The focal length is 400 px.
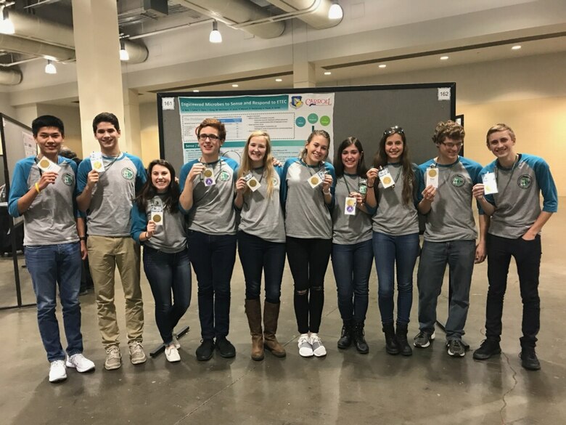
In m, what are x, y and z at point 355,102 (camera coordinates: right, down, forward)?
(0.61, -0.92, 3.36)

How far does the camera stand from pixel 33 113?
12445mm

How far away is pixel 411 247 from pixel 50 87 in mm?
12315

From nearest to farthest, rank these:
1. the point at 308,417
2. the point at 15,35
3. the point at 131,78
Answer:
the point at 308,417 → the point at 15,35 → the point at 131,78

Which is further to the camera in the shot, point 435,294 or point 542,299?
point 542,299

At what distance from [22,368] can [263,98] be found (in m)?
2.76

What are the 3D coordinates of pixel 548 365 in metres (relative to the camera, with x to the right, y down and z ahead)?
(1.80, 1.04, 2.72)

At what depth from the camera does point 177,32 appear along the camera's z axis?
9.51 meters

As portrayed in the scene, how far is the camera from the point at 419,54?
8.61 m

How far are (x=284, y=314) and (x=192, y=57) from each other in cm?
777

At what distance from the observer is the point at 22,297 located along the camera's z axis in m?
4.73

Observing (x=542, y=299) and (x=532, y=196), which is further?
(x=542, y=299)

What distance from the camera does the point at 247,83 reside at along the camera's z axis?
11.1 m

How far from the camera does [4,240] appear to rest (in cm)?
699

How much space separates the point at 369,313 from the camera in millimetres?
3803

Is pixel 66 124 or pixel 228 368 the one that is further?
pixel 66 124

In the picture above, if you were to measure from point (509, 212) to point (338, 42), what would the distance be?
650 cm

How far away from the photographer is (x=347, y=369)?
2.72 m

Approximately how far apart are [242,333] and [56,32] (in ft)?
25.0

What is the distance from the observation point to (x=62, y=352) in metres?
2.74

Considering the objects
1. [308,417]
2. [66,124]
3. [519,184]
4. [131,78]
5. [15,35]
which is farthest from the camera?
[66,124]

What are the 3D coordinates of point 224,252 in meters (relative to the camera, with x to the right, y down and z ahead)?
(-0.40, 0.28, 2.76)

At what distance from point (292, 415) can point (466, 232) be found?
1637 mm
